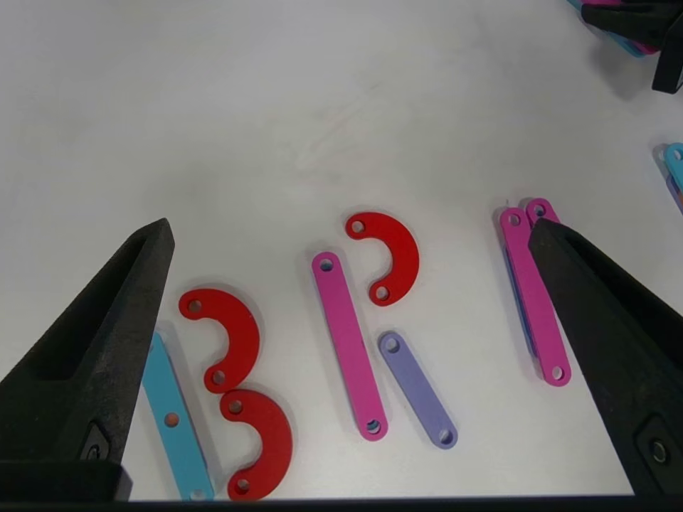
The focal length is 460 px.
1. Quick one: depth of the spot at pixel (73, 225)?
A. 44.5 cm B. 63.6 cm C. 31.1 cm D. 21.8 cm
C
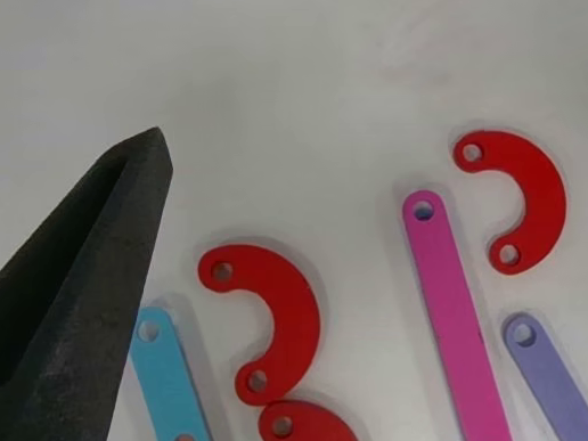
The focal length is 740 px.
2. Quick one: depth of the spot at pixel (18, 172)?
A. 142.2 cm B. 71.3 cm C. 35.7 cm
C
